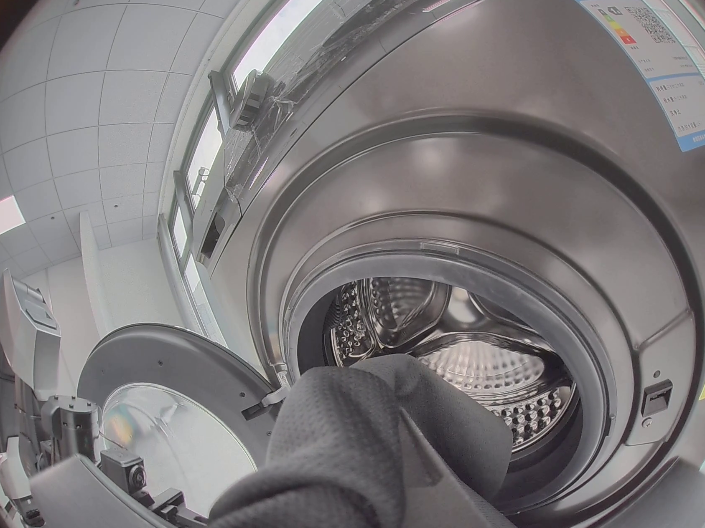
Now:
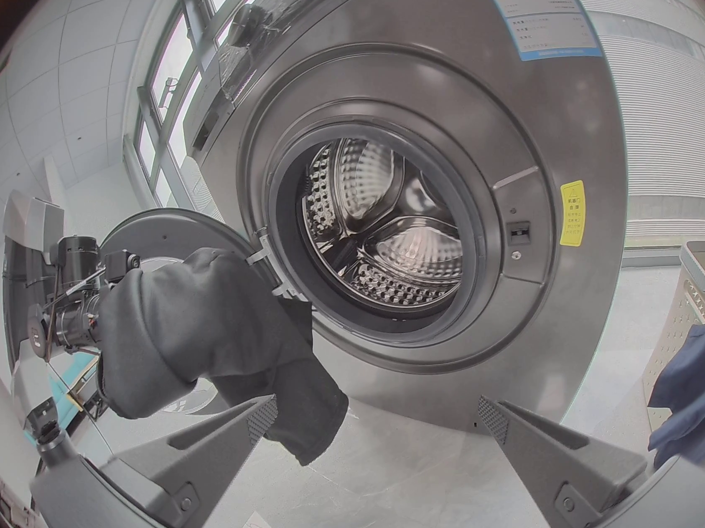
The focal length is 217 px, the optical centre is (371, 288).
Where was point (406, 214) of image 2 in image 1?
[453, 328]
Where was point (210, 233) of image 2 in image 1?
[214, 366]
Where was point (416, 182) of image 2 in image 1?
[463, 291]
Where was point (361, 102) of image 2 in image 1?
[434, 214]
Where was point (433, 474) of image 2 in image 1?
out of view
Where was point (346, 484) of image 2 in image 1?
out of view
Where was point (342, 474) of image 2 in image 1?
out of view
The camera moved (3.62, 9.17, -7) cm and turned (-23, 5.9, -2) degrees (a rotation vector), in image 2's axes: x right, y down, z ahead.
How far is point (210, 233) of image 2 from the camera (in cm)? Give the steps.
In image 1: (214, 366)
Lens distortion: too large to triangulate
Depth by eye ~ 30.7 cm
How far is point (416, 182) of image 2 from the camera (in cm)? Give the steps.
In image 1: (463, 291)
Lens distortion: too large to triangulate
Depth by eye ~ 45.0 cm
